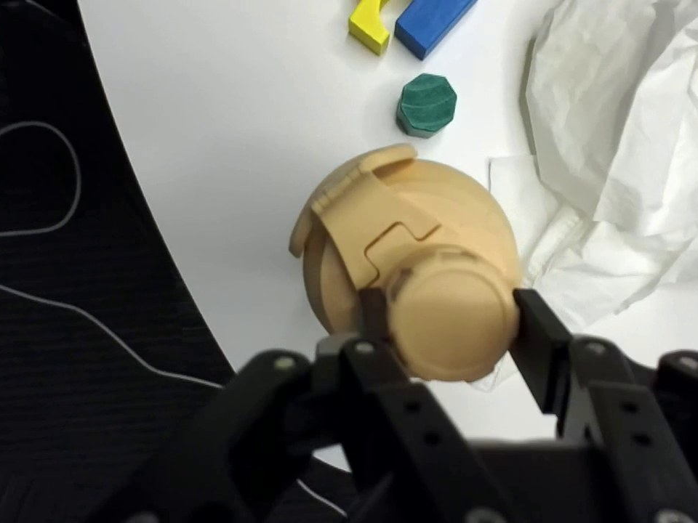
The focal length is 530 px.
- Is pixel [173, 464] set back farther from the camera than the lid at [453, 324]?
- no
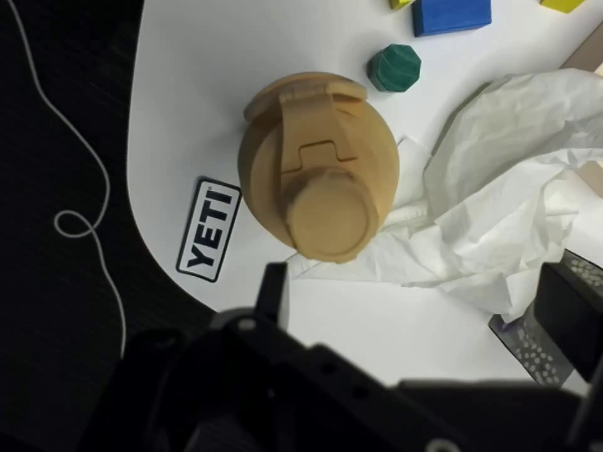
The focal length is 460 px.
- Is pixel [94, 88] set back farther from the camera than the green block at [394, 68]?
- yes
